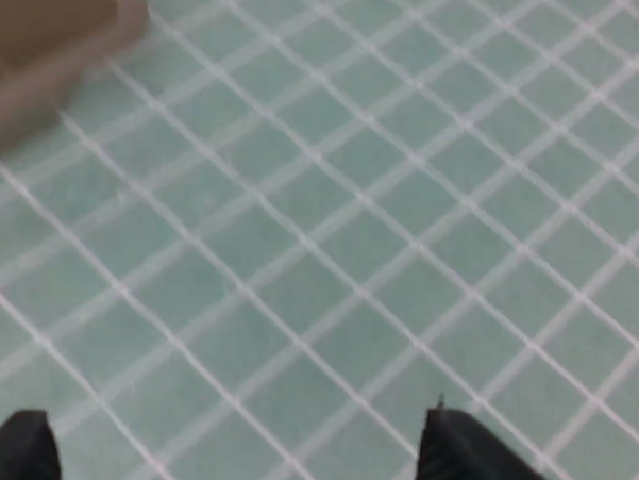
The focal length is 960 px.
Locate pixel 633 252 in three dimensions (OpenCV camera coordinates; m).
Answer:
(0.178, 0.007, 0.574)

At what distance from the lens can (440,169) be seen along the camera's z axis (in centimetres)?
56.7

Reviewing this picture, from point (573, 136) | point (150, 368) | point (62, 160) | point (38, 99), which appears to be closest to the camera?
point (38, 99)

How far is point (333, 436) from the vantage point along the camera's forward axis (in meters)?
0.440

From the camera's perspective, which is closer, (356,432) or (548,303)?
(356,432)

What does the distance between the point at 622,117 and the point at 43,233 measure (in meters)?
0.387

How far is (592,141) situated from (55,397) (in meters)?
0.380

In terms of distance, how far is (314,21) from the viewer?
24.12 inches

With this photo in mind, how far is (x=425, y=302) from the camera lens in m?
0.505

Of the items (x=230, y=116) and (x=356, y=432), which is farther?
(x=230, y=116)

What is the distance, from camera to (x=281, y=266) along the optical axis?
48.8 cm

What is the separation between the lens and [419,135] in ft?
1.897

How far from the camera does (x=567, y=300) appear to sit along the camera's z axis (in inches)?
21.14

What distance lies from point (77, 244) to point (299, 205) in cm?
12.4

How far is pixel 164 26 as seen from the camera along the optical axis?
56.8 centimetres

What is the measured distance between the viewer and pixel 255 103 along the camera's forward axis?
21.74 inches

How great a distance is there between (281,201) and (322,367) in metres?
0.100

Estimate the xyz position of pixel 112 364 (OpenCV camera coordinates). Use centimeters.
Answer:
(-9.3, 5.6, 42.4)

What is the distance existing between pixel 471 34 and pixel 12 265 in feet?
1.175

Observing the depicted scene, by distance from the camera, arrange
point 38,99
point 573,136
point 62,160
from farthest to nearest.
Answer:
1. point 573,136
2. point 62,160
3. point 38,99

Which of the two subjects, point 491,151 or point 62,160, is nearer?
point 62,160

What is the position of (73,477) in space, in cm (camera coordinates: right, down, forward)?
(-10.1, 9.8, 38.8)

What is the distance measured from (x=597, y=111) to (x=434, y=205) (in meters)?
0.162
